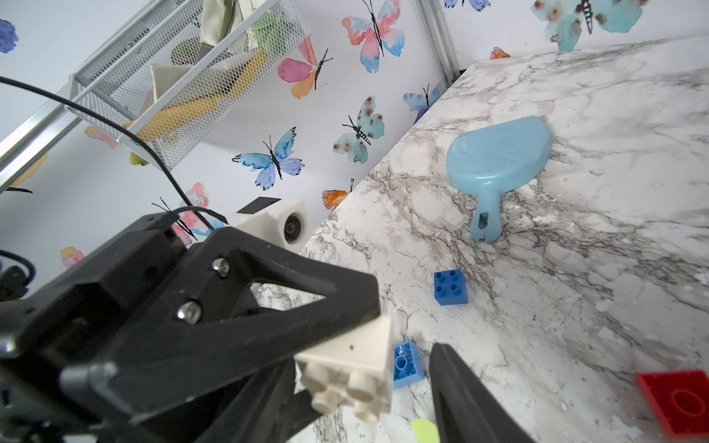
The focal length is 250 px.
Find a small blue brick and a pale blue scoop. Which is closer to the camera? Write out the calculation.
Small blue brick: at (449, 280), depth ≈ 28.5 cm
Pale blue scoop: at (496, 157), depth ≈ 34.2 cm
Depths: 28.5 < 34.2
Answer: small blue brick
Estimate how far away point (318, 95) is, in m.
0.519
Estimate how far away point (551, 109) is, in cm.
37.0
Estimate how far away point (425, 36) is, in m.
0.573
